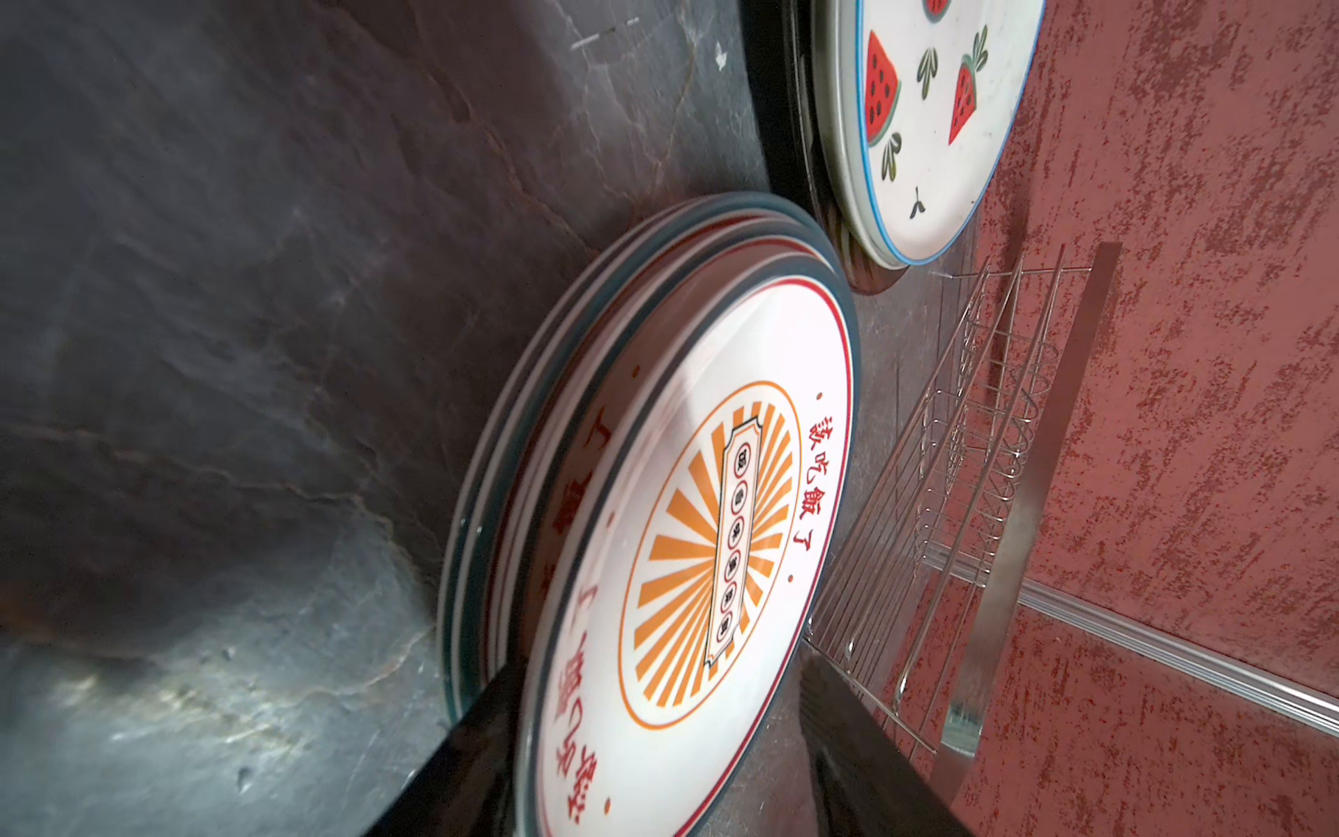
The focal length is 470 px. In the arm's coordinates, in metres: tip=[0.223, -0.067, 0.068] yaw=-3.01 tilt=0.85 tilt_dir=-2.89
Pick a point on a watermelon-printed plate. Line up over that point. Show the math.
Watermelon-printed plate: pixel (923, 68)
Spot straight below the gripper: (596, 626)
Gap right in the image ≈ 0.201 m
Gap up in the image ≈ 0.138 m
Image right, in the arm's axes = (cos(yaw), sin(yaw)) = (cos(-3.01), sin(-3.01)) = (-0.991, -0.131)
Image up, in the arm's axes = (-sin(yaw), cos(yaw)) = (0.131, -0.991)
Move = gap right * image right + gap up * image up = 0.201 * (-0.991, -0.131) + 0.138 * (0.131, -0.991) = (-0.181, -0.163) m
New position = tip + move = (0.223, -0.067) + (-0.181, -0.163) = (0.042, -0.230) m
Distance to move = sqrt((-0.181)^2 + (-0.163)^2) = 0.244 m
Lined up before moving (within 0.02 m)? 0.244 >= 0.02, so no
